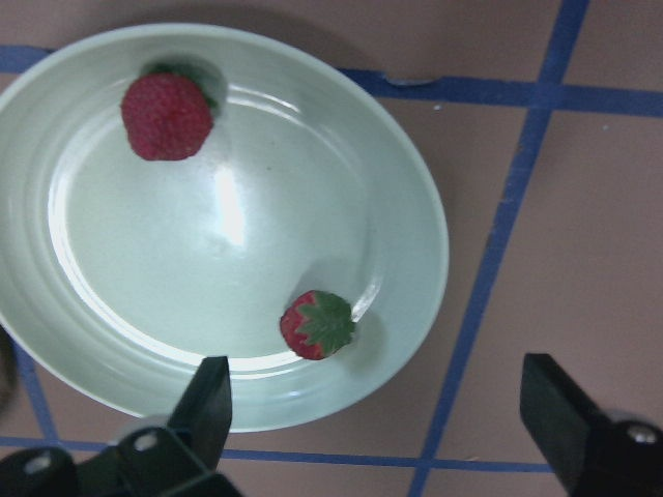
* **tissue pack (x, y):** tissue pack not found
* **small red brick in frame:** no
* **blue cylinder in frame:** no
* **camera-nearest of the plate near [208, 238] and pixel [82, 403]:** plate near [208, 238]
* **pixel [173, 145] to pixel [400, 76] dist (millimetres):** 86
